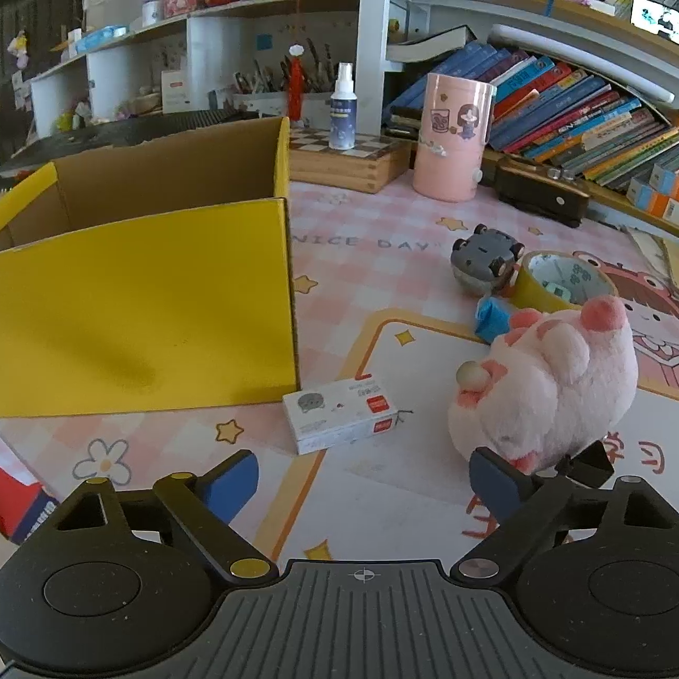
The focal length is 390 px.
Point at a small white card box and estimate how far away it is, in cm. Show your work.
Position in the image: (341, 421)
Endpoints: (290, 427), (389, 399)
Apparent size = sqrt((389 - 290)^2 + (427 - 399)^2) = 103 px
Real size: about 5.4 cm
Distance from the camera = focal length * real size / apparent size = 390 * 5.4 / 103 = 20.4 cm
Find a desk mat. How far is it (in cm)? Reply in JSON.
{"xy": [396, 502], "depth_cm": 18.0}
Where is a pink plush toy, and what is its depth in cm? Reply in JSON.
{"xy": [547, 387], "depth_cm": 15.9}
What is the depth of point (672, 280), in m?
0.375
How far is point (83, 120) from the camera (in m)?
0.769
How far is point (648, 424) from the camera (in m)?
0.221
